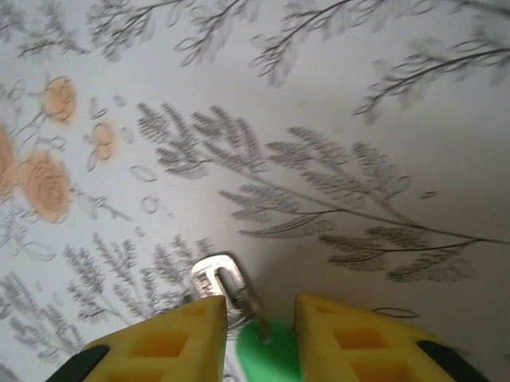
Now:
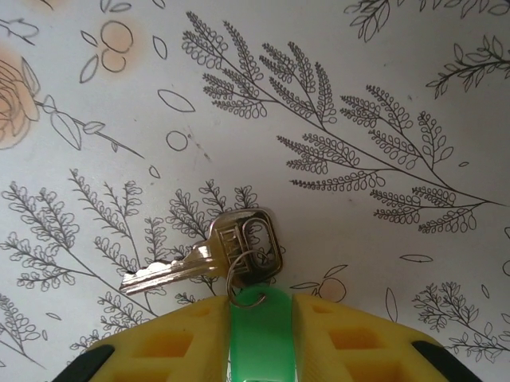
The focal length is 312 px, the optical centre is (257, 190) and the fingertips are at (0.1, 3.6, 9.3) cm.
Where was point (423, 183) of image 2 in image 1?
[380, 223]
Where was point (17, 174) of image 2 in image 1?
[68, 239]
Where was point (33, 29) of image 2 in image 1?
[63, 141]
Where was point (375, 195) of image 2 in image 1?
[325, 240]
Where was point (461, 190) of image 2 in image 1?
[435, 227]
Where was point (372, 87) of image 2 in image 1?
[295, 129]
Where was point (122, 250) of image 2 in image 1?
[131, 294]
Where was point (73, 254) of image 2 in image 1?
[104, 297]
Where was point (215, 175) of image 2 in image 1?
[180, 231]
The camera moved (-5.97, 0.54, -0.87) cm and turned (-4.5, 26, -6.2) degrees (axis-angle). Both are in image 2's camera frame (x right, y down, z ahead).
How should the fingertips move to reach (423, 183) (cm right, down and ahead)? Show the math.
In image 1: (380, 223)
Lens distortion: small
Without the rotation = (380, 223) rotated by (4.5, -26, 6.2) degrees = (230, 201)
Shift in x = 230 - 423 = -193 px
Pixels from centre = 230 - 257 = -27 px
Depth = (focal length * move right - pixels from centre * move ahead) / shift = (312 * (-5.97) - (-27) * (-0.87)) / (-193) = (-1862.64 - 23.49) / (-193) = -1886.13 / (-193) = 9.8 cm
Right of the camera = (x - centre x) * depth / focal length = (423 - 257) * 9.8 / 312 = 5.2 cm
Down from the camera = (y - centre y) * depth / focal length = (183 - 190) * 9.8 / 312 = -0.2 cm
Offset = (right, down, depth) - fingertips = (5.2, -0.2, 9.8) - (0.1, 3.6, 9.3) = (5.1, -3.8, 0.5) cm
Between the fingers? no
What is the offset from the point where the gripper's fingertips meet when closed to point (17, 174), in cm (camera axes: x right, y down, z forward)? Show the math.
In image 1: (68, 239)
Lens distortion: small
Without the rotation = (68, 239) rotated by (4.5, -26, 6.2) degrees = (-230, 192)
Shift in x = -230 - 17 = -247 px
Pixels from centre = -230 - 257 = -487 px
Depth = (focal length * move right - pixels from centre * move ahead) / shift = (312 * (-5.97) - (-487) * (-0.87)) / (-247) = (-1862.64 - 423.69) / (-247) = -2286.33 / (-247) = 9.3 cm
Right of the camera = (x - centre x) * depth / focal length = (17 - 257) * 9.3 / 312 = -7.2 cm
Down from the camera = (y - centre y) * depth / focal length = (174 - 190) * 9.3 / 312 = -0.5 cm
Offset = (right, down, depth) - fingertips = (-7.2, -0.5, 9.3) - (0.1, 3.6, 9.3) = (-7.3, -4.1, 0.0) cm
Between the fingers? no
